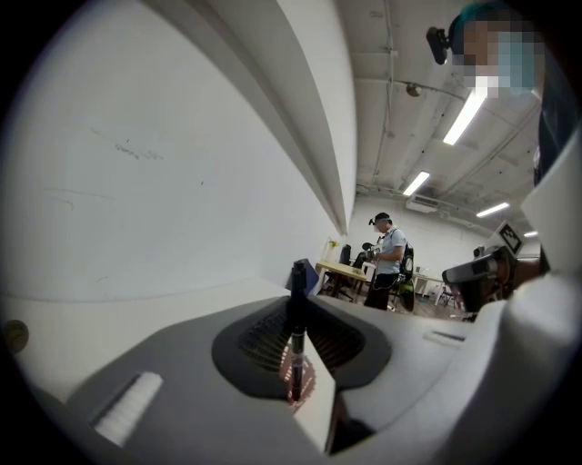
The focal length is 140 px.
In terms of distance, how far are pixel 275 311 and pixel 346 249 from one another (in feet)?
13.214

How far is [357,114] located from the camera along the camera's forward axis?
1.610 m

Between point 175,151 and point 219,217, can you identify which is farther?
point 219,217

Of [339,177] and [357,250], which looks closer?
[339,177]

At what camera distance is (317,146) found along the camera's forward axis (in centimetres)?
66.8

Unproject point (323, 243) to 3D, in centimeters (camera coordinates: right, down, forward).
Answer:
(39.1, 15.9, 168.9)

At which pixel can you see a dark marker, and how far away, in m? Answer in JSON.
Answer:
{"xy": [294, 337], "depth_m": 0.098}

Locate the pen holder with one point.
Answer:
(306, 380)

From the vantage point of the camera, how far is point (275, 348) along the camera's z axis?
8.3 cm

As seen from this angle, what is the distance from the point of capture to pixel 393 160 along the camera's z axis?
91.30 inches

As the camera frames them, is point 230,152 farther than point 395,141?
No

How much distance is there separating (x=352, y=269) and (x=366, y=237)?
2.462 meters

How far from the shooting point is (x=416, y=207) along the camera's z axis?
3155 mm

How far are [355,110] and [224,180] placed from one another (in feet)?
6.289

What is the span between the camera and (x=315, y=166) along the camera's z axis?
0.867 meters

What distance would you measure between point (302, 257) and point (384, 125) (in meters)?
2.429

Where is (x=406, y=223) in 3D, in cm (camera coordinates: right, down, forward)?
(343.9, -22.1, 344.7)

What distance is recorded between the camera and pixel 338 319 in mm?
72

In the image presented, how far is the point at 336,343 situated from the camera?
0.071m
